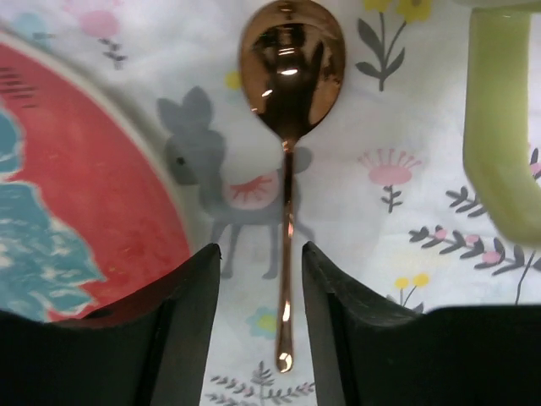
How far forward must the end effector still travel before its fingertips draw even with the spoon @ (292, 55) in cm? Number only. Answer: 3.7
Sideways, where's the spoon @ (292, 55) compared to the fingertips in cm? Number only. Use signs: + is right. Answer: +1.3
How far forward is the mug @ (496, 167), measured from the fingertips along where the gripper points in cm? Number only. Answer: 1.6
Left or right of the claw is the mug @ (496, 167)? Answer: right
